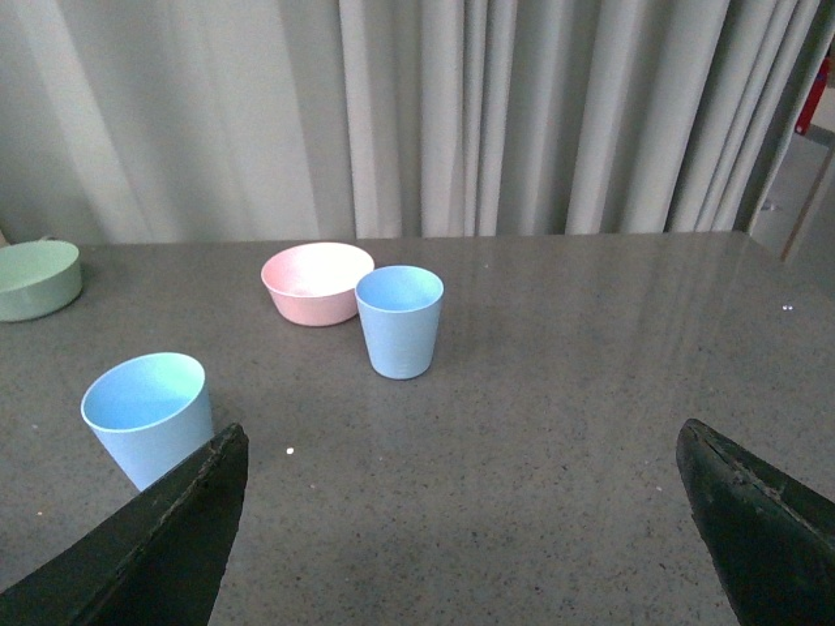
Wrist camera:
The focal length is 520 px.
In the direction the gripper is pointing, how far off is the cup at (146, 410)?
8.7 in
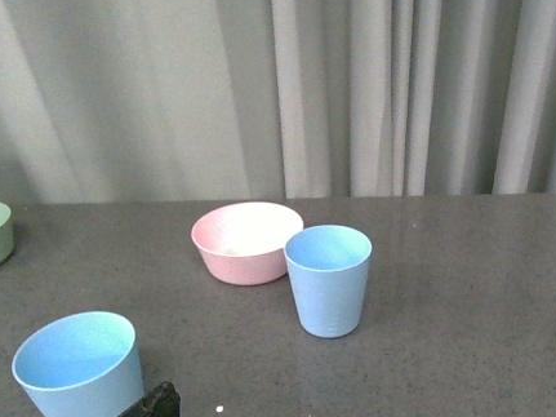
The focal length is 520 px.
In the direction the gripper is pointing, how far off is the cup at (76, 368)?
8.6 in
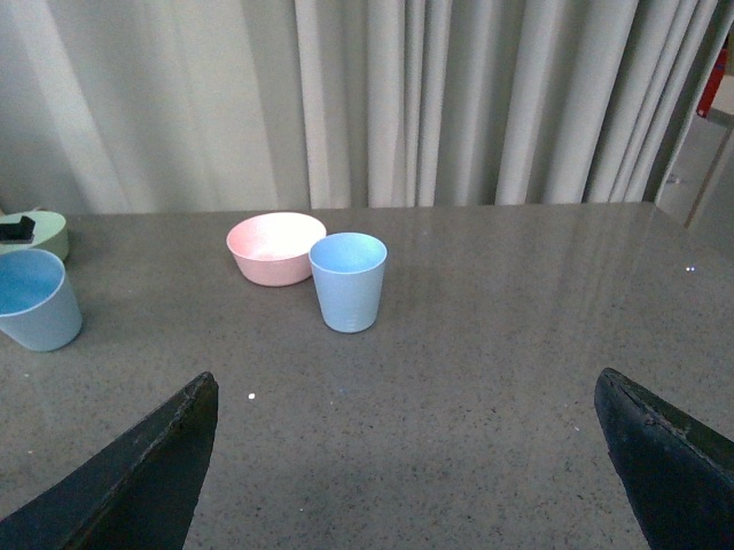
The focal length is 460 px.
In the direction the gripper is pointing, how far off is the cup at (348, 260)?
14.1 in
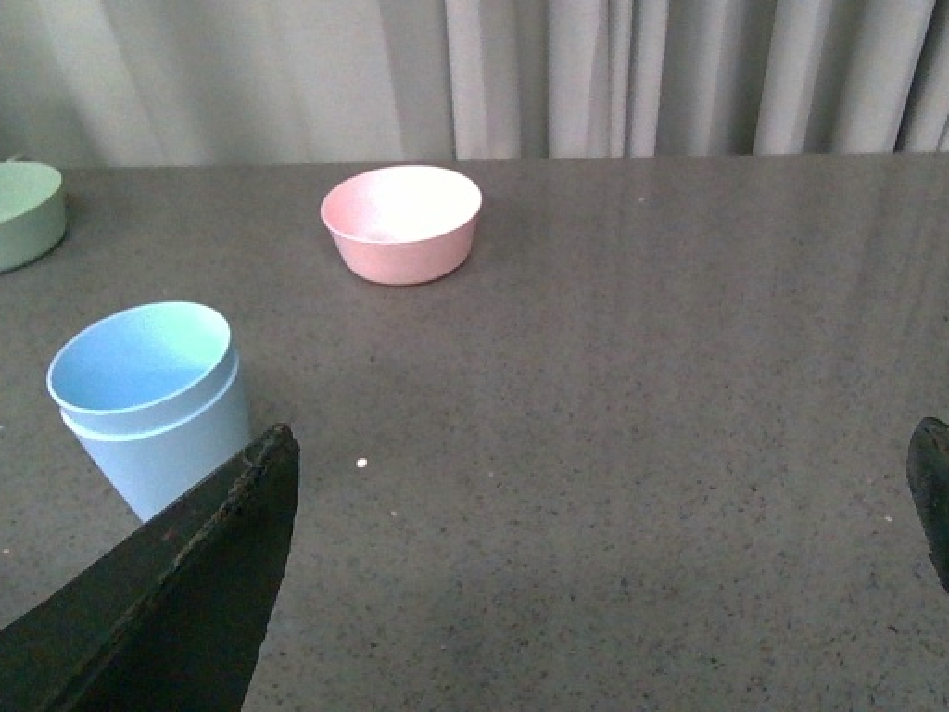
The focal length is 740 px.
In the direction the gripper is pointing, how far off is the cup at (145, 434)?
6.3 in
